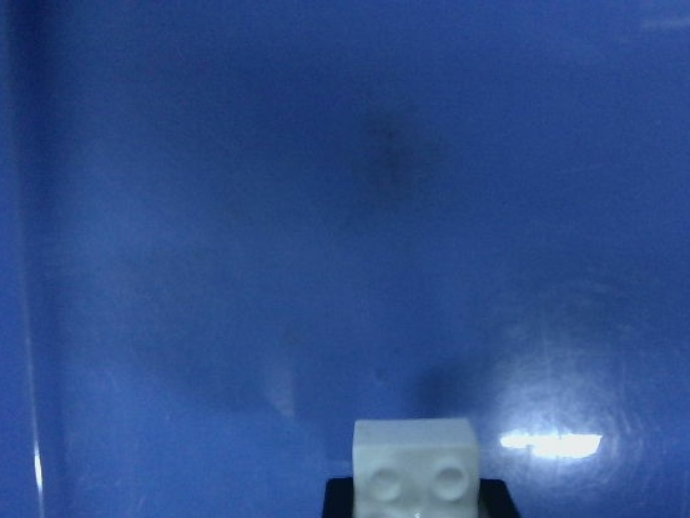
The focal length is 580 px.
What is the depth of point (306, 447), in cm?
18.8
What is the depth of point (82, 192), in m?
0.177
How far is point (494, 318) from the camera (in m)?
0.182
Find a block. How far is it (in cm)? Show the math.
Pixel: (416, 467)
Edge pixels: (354, 491), (477, 491)
Size in pixels = 477 - 354 = 123 px
True size ~ 3.0 cm
Distance from the camera = focal length * true size / size in pixels = 580 * 3.0 / 123 = 14.1 cm
